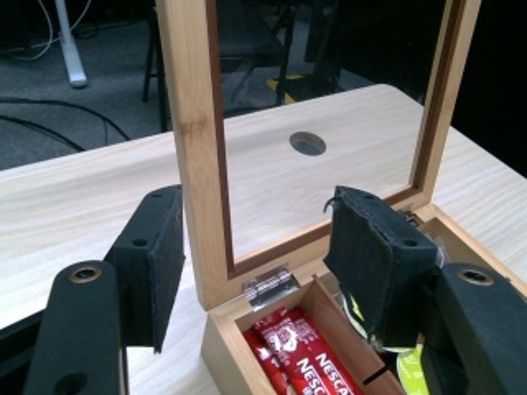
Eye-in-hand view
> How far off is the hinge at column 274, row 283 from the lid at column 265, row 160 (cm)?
8.7 centimetres
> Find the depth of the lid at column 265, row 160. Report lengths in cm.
21.5 centimetres
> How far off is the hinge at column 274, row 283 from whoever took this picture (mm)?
244 millimetres
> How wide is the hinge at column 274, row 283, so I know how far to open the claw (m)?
0.017 metres
